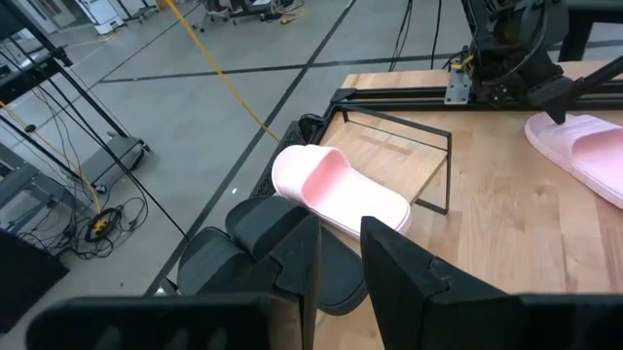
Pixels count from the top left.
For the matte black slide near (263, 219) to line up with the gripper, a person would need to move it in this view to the right.
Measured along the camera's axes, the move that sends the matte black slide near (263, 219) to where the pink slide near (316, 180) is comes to 7.1 cm right, 5.1 cm up and 3.6 cm forward.
